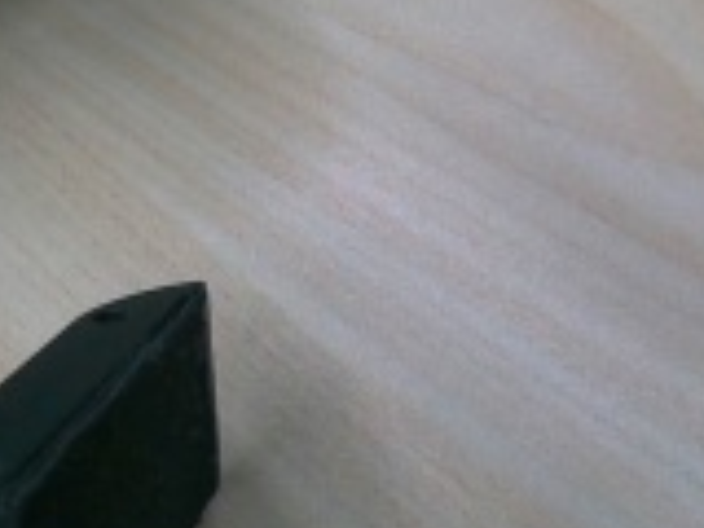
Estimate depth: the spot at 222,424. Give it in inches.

4.3

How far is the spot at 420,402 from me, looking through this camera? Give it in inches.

4.2

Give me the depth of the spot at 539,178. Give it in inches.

4.7

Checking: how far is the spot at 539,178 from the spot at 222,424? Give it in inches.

1.9

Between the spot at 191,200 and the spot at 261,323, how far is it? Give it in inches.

0.8

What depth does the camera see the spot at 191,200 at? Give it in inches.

4.9

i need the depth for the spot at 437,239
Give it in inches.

4.6

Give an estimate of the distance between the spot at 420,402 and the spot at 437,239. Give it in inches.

0.8

